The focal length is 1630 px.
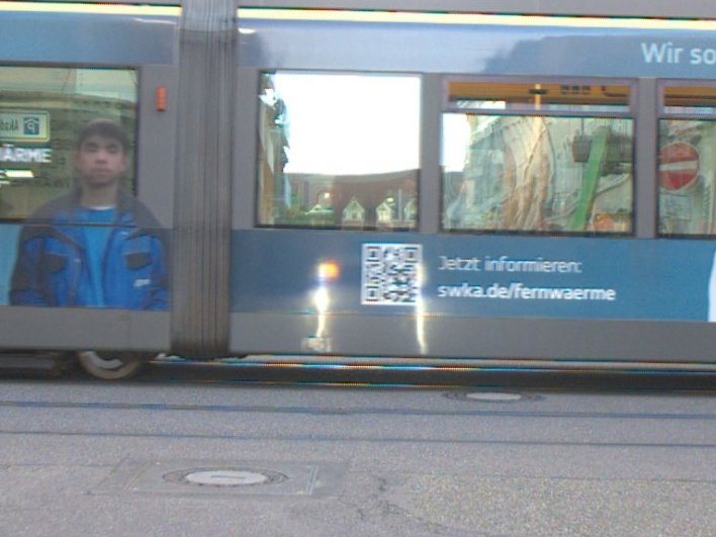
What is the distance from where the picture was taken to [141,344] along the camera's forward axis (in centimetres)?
1345

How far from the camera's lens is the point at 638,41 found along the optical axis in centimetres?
1343

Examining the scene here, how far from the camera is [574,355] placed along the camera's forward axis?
13.4 m

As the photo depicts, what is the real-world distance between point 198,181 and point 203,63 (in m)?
0.94

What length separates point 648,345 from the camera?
13413mm

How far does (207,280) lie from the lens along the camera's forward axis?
13.5 metres

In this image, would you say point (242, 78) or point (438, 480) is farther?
point (242, 78)

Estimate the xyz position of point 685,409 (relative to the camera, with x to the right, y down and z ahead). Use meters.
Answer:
(2.59, 1.07, 12.92)

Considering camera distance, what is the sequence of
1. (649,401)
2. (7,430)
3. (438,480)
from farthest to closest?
(649,401)
(7,430)
(438,480)

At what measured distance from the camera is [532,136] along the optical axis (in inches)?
627

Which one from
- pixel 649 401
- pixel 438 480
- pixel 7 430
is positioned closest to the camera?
pixel 438 480

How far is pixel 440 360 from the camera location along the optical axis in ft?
44.3

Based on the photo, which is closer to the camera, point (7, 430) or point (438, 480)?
point (438, 480)

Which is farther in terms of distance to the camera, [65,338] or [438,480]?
[65,338]

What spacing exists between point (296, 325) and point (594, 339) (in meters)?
2.45

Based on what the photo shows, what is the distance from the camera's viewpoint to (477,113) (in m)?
13.4

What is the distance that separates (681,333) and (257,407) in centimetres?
358

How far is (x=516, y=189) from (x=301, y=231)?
1.80 metres

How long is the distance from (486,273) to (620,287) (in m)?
1.10

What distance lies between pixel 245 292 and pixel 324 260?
0.70 meters

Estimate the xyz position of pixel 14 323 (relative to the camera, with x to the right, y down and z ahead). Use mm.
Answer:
(-2805, 422, 13467)

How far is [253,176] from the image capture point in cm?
1354

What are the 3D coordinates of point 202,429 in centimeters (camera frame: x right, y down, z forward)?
(-107, 106, 1137)
